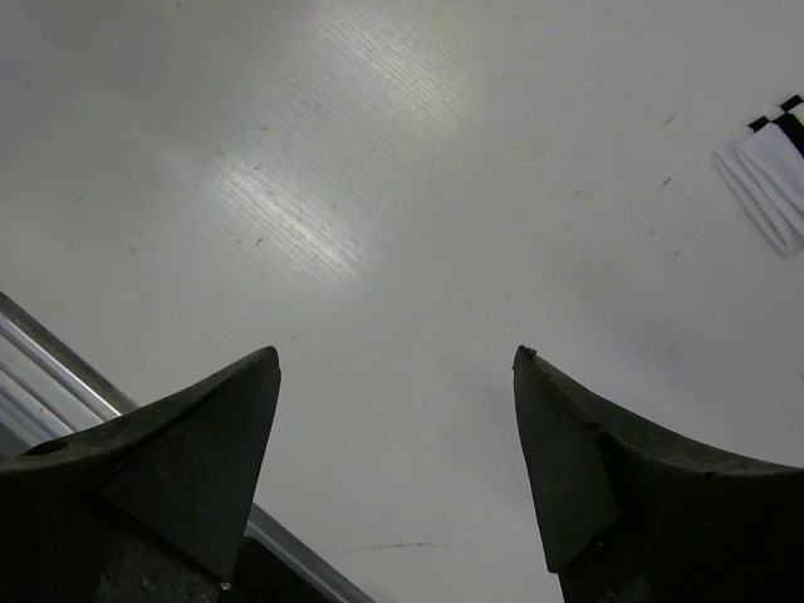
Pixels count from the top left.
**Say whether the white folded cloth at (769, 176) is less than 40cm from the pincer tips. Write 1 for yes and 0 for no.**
1

